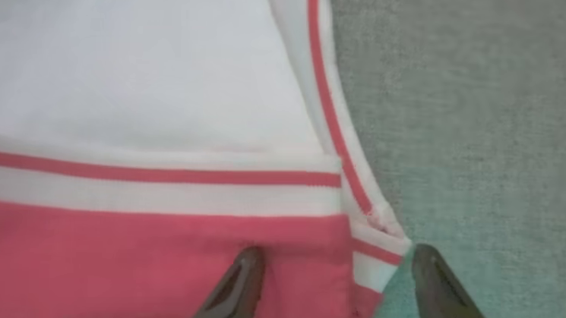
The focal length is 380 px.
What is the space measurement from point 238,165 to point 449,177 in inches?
2.67

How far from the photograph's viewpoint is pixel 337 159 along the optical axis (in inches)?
4.43

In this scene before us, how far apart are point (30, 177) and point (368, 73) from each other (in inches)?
4.18

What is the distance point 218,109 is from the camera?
121 mm

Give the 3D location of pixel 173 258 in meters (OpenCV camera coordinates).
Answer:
(-0.031, 0.028, 0.107)

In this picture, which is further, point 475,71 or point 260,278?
point 475,71

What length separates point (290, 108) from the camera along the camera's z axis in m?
0.121

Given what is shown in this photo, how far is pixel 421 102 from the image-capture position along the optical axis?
126 millimetres

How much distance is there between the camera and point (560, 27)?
0.136 m

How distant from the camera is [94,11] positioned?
0.130 m

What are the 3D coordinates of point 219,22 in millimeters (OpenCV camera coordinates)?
(-19, -42, 130)

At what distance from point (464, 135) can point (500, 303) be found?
0.058m

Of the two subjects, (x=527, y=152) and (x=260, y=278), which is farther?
(x=527, y=152)

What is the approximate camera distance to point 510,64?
131 millimetres

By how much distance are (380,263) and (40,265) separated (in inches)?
3.81

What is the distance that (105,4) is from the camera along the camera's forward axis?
0.430 ft

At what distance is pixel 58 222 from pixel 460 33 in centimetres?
14.2

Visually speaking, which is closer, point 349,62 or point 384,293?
point 384,293

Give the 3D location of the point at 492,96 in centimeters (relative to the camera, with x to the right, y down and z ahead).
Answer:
(7.3, -2.2, 12.7)

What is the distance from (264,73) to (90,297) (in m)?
0.083

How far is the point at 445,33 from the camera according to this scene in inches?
5.28
